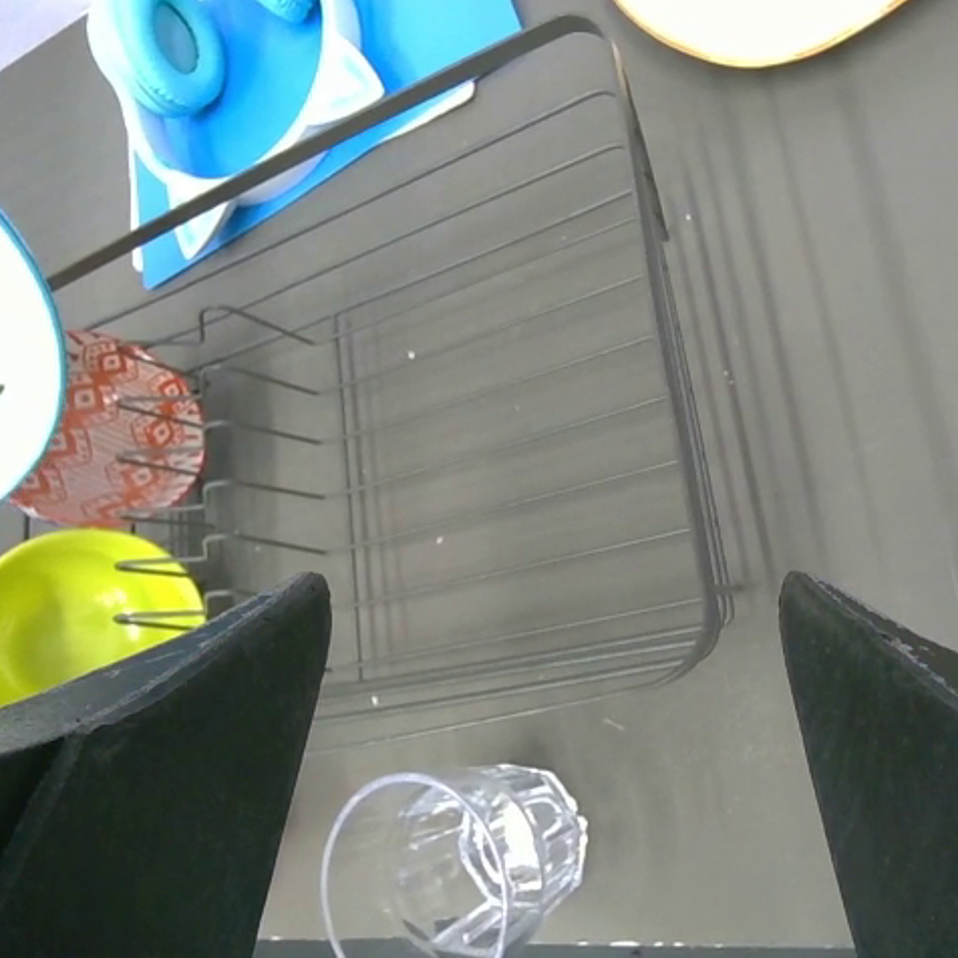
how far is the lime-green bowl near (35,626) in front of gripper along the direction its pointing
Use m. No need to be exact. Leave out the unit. 0.12
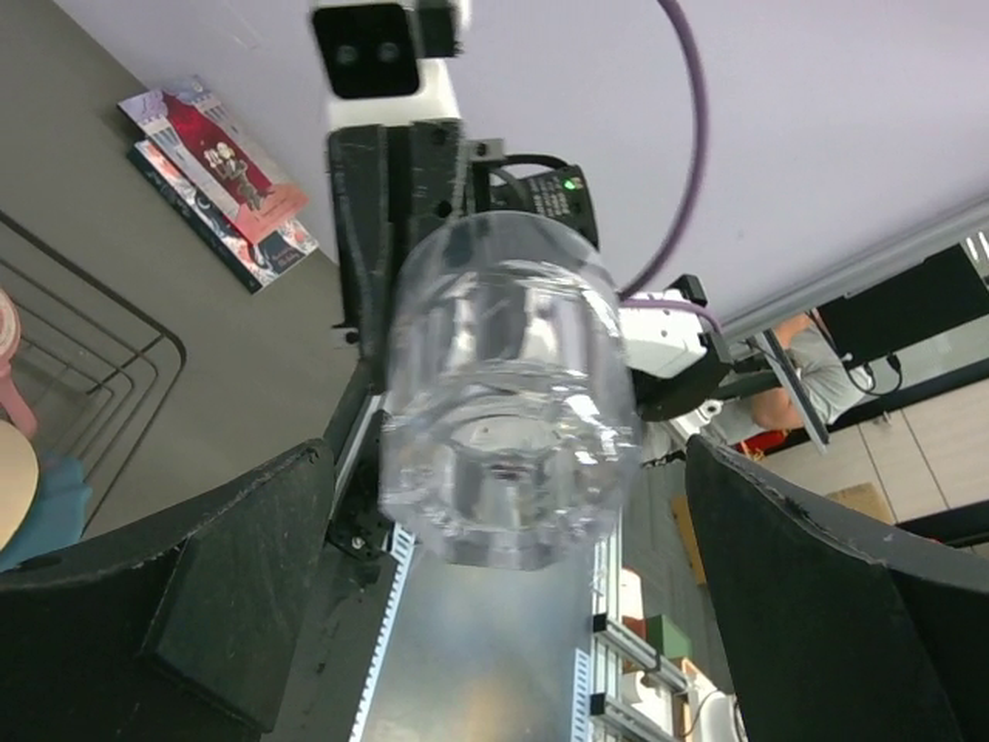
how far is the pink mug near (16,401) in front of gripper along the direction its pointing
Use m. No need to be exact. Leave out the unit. 0.15
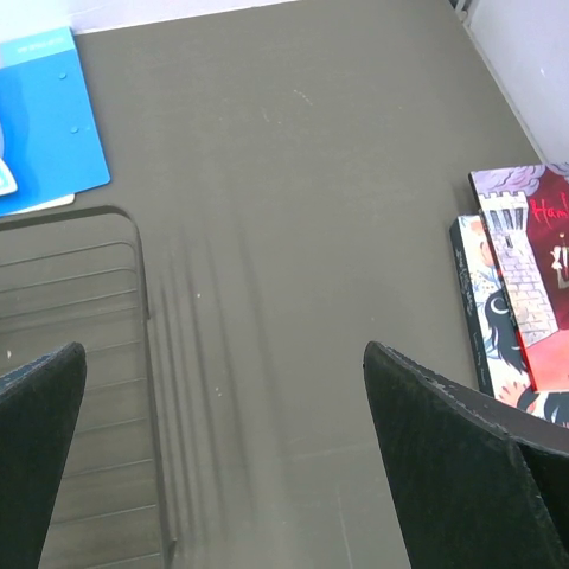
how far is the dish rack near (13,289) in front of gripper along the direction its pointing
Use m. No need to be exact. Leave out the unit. 0.19
